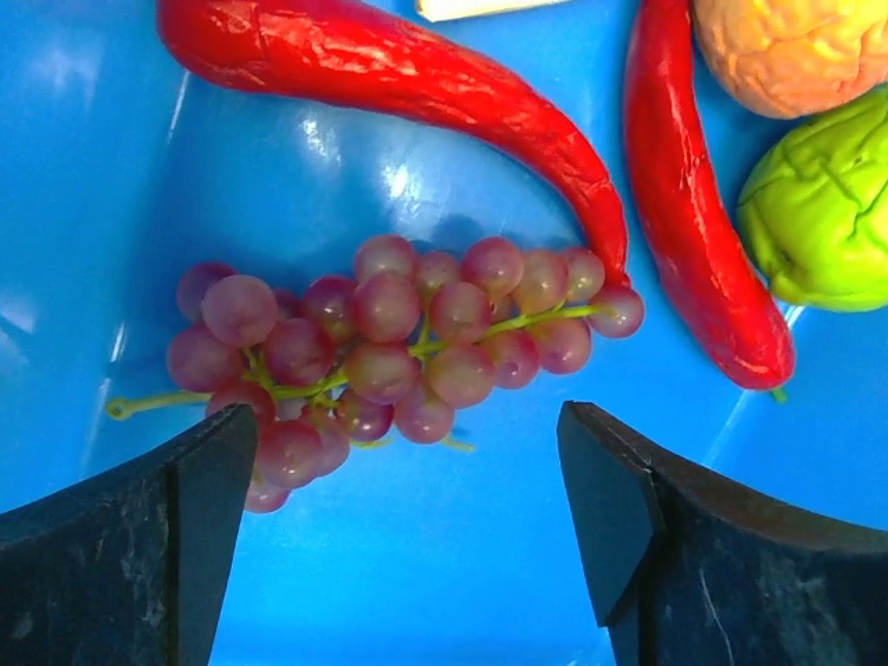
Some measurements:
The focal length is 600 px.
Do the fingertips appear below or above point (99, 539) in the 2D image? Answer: Above
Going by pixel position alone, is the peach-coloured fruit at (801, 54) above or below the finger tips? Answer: Above
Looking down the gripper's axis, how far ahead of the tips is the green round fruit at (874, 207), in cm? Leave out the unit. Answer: 5.2
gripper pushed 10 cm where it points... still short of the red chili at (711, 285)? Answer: No
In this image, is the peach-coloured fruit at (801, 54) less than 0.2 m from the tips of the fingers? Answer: Yes
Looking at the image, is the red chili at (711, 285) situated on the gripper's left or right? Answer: right
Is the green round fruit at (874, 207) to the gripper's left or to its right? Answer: right
